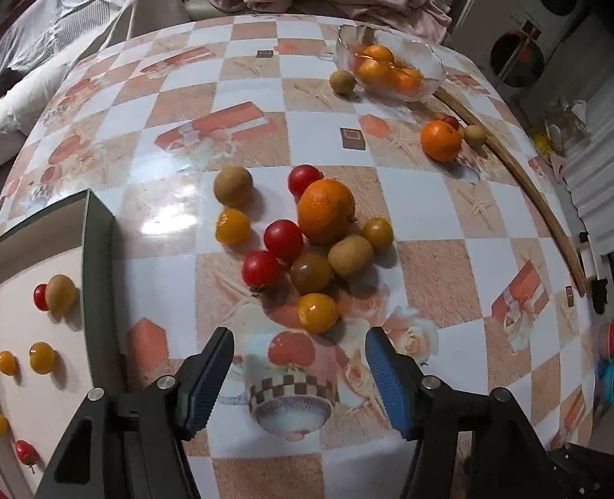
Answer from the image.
| the yellow tomato seen at (317, 312) distance from lens | 12.9 cm |
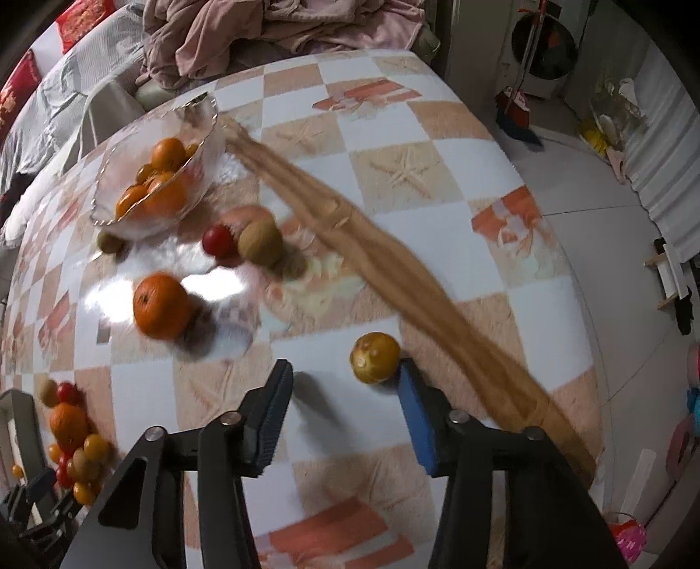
| the point at (536, 147) distance from lens | 95.0 cm |
